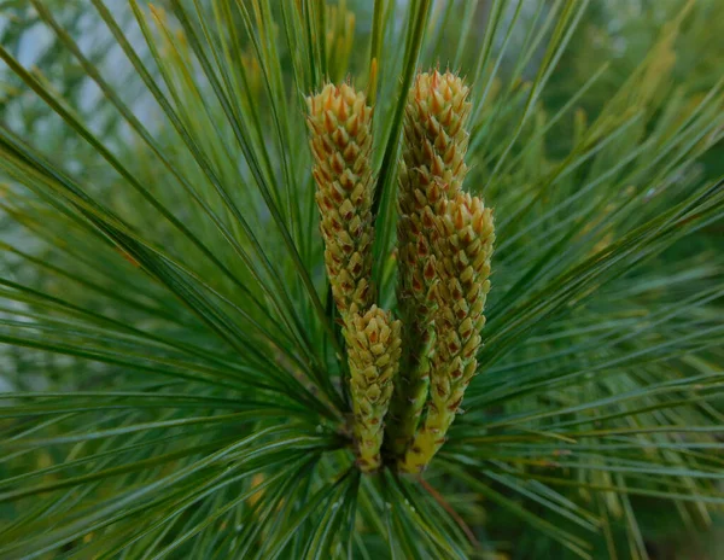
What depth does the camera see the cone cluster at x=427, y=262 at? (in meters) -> roughly 0.231m
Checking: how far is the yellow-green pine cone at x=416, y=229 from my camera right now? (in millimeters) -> roughly 237mm
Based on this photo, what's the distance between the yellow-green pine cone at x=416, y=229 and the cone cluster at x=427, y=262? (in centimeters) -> roughly 1.0cm
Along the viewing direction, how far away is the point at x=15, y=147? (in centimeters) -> roughly 19.5cm
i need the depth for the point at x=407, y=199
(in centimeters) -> roughly 23.7cm
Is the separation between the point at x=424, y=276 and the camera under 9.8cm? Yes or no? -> no
